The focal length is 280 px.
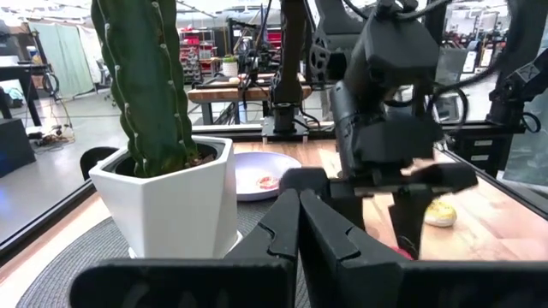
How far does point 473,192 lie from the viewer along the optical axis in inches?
18.18

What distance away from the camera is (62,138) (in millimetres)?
3025

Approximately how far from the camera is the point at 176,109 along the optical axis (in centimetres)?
26.2

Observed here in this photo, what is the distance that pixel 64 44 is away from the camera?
371.1cm

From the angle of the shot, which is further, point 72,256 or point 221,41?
point 221,41

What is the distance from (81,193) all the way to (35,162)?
2880mm

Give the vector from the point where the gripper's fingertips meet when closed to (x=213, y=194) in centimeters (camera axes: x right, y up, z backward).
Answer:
(-7.1, -1.8, -16.2)

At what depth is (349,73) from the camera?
26.7 centimetres

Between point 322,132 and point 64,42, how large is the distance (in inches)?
175.51

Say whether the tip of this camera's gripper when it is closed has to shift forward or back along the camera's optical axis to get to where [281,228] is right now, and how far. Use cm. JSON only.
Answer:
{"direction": "back", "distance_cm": 3.8}

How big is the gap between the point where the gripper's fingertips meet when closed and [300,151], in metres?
0.56

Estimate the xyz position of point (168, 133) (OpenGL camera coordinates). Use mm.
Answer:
(-104, 22, -266)

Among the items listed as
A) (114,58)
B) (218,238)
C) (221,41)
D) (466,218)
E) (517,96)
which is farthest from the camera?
(221,41)

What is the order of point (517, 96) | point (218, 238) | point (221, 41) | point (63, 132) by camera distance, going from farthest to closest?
point (221, 41)
point (63, 132)
point (517, 96)
point (218, 238)

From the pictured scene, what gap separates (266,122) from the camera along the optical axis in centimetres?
81.7

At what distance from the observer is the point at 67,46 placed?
3.75 meters

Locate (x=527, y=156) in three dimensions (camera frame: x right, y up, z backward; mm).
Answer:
(1848, -1, -2020)

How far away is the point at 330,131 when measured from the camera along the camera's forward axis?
29.29 inches

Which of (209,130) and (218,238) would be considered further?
(209,130)

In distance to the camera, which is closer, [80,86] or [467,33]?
[467,33]

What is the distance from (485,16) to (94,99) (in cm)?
564.3

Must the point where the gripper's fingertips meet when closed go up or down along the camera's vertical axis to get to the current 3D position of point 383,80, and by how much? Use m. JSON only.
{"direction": "up", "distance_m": 0.082}

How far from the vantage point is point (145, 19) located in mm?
220

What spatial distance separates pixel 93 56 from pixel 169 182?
4.88 metres

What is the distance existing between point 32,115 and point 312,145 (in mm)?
3662

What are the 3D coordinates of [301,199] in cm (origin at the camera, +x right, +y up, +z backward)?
(0.9, -1.5, -9.4)

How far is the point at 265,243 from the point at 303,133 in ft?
2.24
